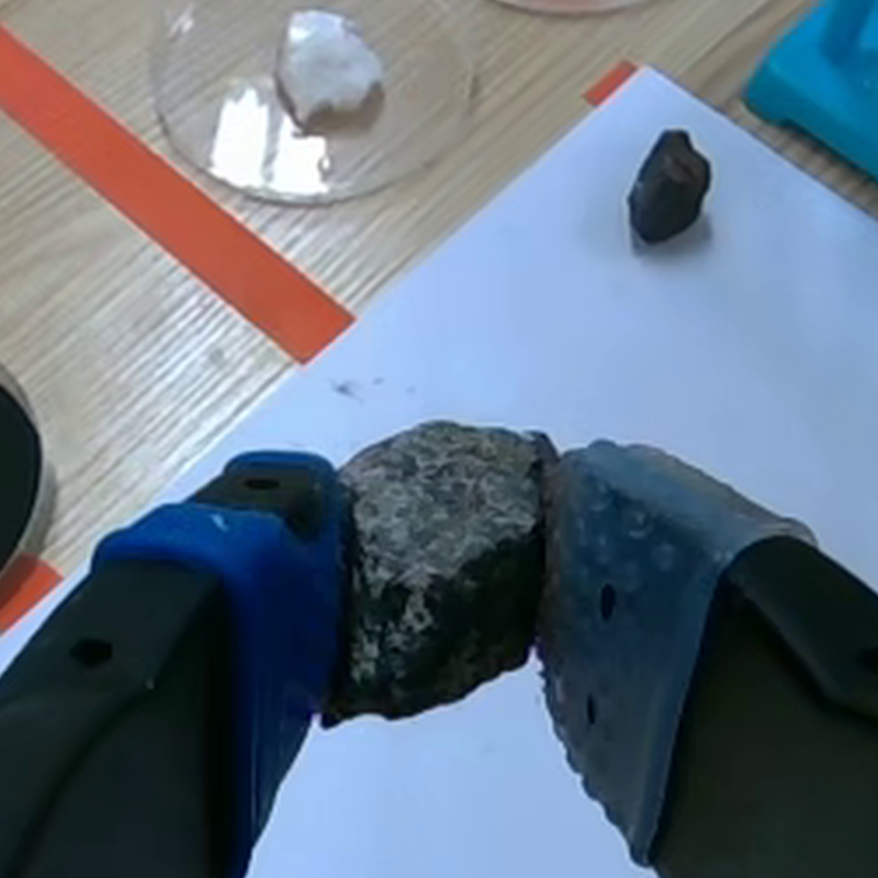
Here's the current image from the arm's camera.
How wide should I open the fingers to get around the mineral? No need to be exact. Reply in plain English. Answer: Just about 0.02 metres.
